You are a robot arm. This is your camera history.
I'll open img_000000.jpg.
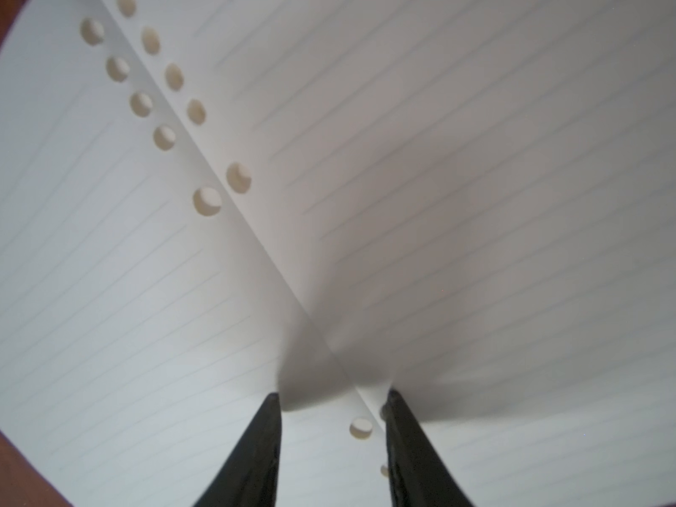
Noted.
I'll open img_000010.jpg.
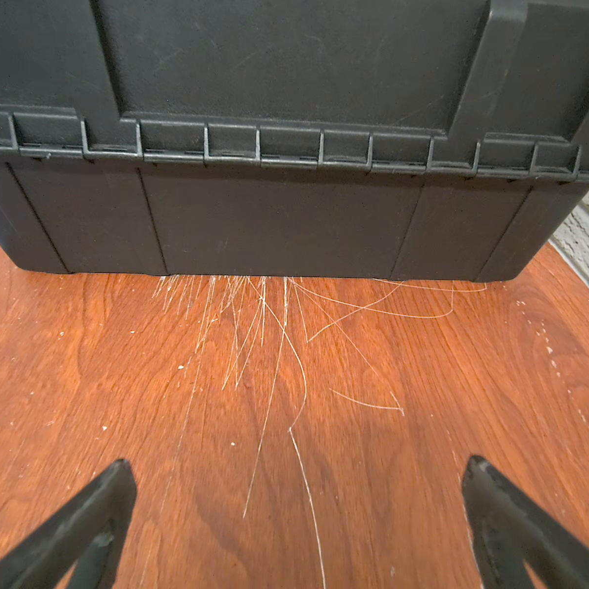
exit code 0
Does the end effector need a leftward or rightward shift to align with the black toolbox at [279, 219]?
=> Left.
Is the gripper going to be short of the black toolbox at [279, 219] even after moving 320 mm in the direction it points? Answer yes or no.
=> No.
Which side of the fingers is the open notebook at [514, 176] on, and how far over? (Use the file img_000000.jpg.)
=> Right 43 mm.
